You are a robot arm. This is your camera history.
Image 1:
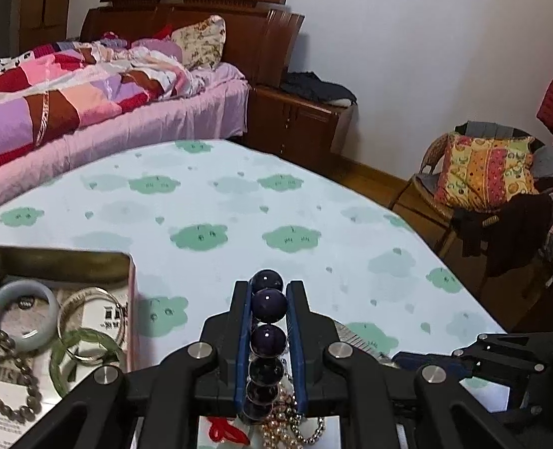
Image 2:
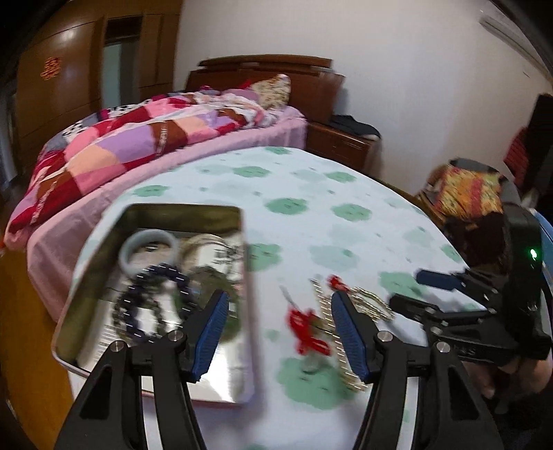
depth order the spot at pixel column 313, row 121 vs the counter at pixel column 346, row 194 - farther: spot at pixel column 313, row 121
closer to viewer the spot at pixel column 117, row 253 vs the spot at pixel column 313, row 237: spot at pixel column 117, row 253
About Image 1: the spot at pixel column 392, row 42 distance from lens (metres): 1.50
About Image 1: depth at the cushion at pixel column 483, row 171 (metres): 0.95
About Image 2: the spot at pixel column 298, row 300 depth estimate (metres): 0.21
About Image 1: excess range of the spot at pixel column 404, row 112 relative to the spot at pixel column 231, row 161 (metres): 1.21
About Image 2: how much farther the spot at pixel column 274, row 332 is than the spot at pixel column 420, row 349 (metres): 0.11
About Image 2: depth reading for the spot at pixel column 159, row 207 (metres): 0.22
